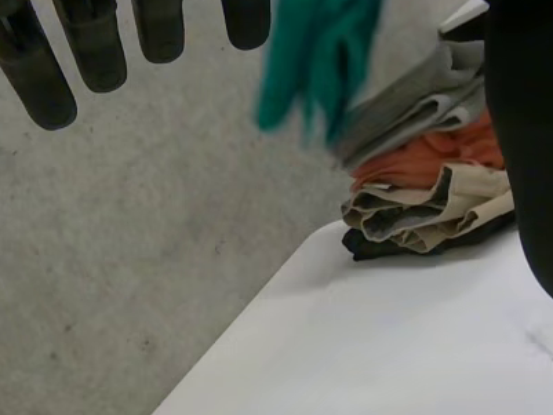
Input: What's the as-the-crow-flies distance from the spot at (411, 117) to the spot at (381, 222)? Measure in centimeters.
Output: 14.2 centimeters
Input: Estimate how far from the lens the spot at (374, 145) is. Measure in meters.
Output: 0.679 meters
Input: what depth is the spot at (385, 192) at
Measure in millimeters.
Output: 681 millimeters
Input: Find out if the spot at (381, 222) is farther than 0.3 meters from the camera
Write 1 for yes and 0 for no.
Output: 1
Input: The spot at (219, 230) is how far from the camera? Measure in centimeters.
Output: 90.8 centimeters
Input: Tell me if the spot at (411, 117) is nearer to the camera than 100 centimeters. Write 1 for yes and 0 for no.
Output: 1
